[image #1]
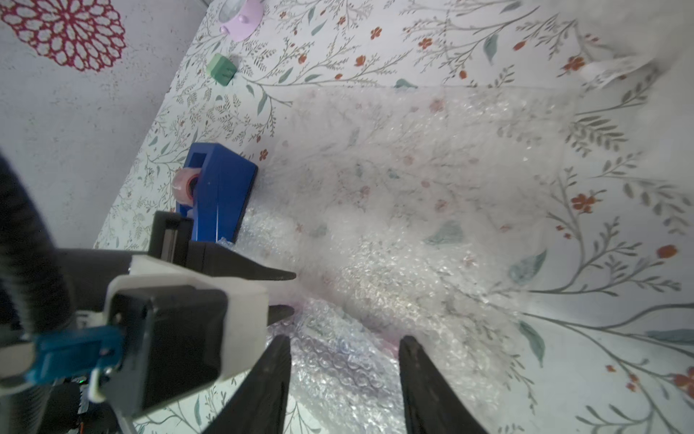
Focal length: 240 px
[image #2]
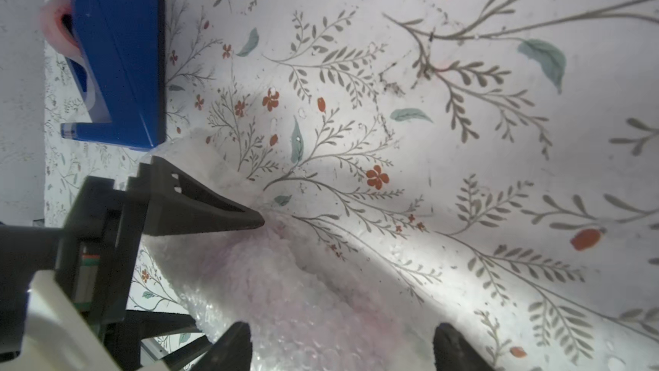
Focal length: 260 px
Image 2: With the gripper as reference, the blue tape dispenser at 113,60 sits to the left.
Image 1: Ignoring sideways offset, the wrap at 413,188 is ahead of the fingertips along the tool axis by 16 cm.
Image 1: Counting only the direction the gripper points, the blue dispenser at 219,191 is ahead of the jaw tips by 22 cm.
